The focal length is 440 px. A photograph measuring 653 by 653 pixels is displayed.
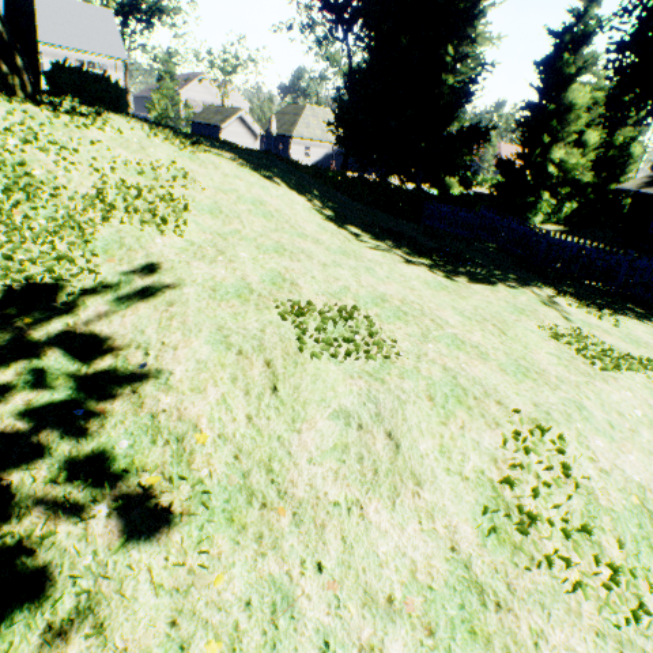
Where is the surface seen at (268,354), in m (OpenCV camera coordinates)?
(-0.59, 0.29, 4.53)

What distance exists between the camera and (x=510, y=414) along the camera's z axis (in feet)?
15.1

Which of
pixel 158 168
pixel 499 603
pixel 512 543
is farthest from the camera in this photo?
pixel 158 168

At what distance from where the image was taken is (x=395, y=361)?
191 inches

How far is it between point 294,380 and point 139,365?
151 centimetres

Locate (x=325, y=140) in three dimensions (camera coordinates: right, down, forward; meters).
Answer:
(-0.03, -26.34, 62.25)

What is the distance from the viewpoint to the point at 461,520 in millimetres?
3633

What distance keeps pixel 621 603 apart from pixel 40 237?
7184mm

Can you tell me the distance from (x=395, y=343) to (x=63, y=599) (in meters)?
3.88

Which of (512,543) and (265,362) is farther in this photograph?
(265,362)

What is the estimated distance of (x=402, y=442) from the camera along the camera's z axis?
4040mm

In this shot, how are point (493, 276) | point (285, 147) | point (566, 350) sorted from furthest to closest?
point (285, 147), point (493, 276), point (566, 350)

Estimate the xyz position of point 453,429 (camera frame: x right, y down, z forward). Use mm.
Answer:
(1268, 1019, 4268)

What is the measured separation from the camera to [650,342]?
822 cm

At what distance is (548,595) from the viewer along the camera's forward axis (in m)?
3.33

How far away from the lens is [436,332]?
19.3 feet

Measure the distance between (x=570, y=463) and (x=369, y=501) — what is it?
2.20 meters

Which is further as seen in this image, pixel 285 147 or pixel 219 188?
pixel 285 147

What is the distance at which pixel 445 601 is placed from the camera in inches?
126

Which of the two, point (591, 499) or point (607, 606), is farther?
point (591, 499)

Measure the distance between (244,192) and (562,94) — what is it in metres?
34.3

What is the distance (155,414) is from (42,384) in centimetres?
120

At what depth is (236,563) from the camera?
10.2 feet
